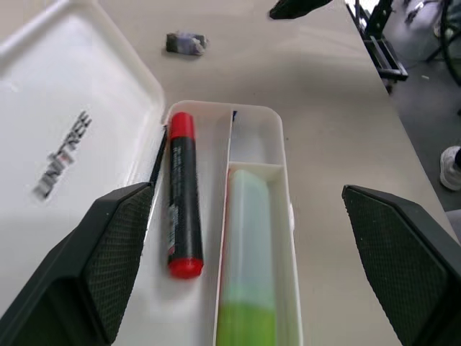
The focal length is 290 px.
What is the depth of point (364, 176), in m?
0.201
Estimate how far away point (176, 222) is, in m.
0.150
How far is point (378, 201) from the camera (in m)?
0.081
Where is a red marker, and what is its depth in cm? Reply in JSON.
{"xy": [184, 248], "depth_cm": 14.1}
